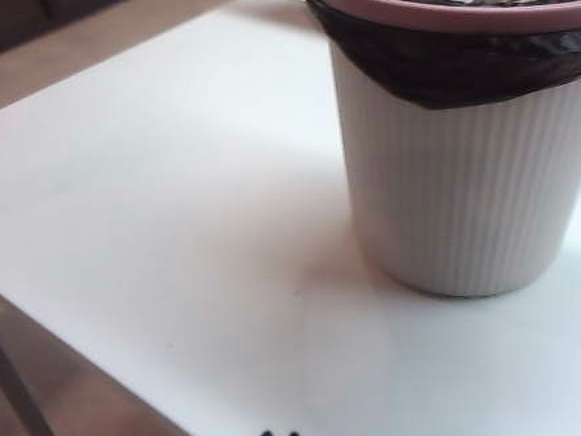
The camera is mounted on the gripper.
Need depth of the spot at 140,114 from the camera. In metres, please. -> 0.786
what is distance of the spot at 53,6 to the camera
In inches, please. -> 117.8
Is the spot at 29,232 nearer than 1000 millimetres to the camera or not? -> Yes.
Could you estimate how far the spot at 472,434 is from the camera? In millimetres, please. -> 402
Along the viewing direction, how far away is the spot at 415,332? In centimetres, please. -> 47.3
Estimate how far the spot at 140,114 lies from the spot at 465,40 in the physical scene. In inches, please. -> 21.4
